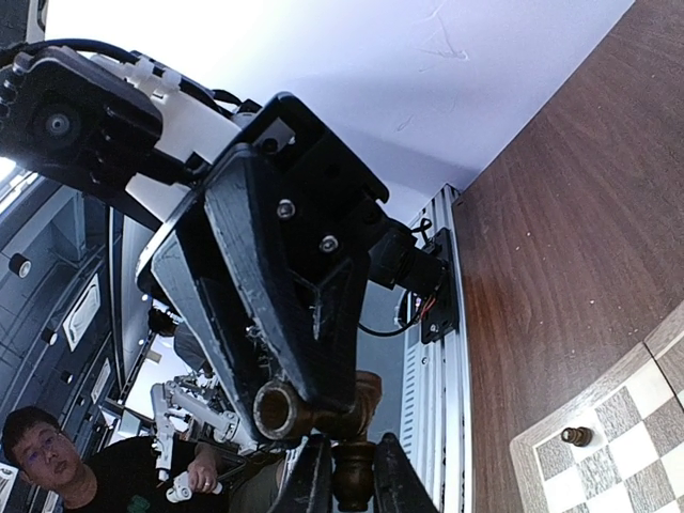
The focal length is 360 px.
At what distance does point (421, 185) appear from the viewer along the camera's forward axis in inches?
26.64

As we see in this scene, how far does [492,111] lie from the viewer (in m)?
0.533

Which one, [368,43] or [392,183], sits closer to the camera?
[368,43]

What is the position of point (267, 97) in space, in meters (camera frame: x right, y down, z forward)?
(-0.142, -0.277, 0.595)

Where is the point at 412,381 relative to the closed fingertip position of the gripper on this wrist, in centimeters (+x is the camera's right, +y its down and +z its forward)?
(8.9, 12.5, 39.4)

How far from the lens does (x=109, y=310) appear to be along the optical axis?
3.182 metres

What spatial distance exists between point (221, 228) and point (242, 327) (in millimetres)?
29

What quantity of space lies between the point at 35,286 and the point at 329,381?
3.927 m

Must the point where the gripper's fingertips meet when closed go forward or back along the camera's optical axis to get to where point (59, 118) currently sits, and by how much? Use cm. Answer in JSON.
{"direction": "back", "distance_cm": 1.7}

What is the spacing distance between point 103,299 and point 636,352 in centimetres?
404.7

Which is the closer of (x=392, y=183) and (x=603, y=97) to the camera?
(x=603, y=97)

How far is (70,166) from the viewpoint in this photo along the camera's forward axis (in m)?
0.087

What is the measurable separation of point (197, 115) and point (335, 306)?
3.42 inches

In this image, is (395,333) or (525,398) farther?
(395,333)

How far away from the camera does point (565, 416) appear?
0.228m

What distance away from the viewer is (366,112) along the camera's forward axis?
1.930 ft

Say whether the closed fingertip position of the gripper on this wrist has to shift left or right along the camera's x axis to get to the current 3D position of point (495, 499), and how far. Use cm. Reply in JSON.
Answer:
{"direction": "right", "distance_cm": 13.5}

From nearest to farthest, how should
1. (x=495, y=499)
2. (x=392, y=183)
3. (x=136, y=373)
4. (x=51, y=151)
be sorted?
1. (x=51, y=151)
2. (x=495, y=499)
3. (x=392, y=183)
4. (x=136, y=373)

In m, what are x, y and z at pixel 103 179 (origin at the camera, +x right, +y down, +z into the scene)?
(-0.078, -0.024, 0.096)

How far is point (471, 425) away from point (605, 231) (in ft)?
0.803

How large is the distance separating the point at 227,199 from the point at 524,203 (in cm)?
43.0

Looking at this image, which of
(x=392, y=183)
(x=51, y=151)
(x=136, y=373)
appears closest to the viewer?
(x=51, y=151)

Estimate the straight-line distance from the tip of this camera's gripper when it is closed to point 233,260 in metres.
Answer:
0.062

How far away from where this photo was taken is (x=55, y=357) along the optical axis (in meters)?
2.692

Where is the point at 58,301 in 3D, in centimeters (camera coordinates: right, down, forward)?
(-278.0, 46.2, 269.8)

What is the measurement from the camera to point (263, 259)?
0.298ft

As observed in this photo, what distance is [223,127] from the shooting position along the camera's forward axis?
5.11 inches
